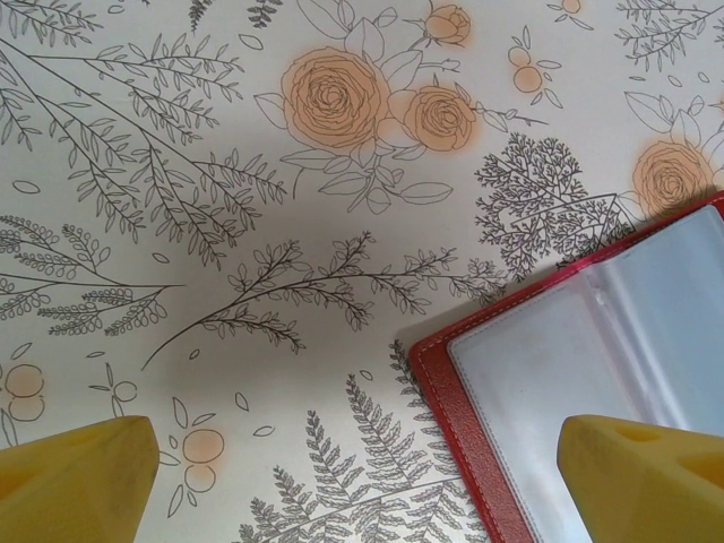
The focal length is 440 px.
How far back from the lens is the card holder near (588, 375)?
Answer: 170 mm.
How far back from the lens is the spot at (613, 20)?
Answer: 190 mm.
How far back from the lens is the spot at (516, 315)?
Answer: 161 mm.
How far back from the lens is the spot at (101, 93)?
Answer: 148 mm.
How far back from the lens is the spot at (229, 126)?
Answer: 155 mm.
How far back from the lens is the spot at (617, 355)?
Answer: 173 mm.
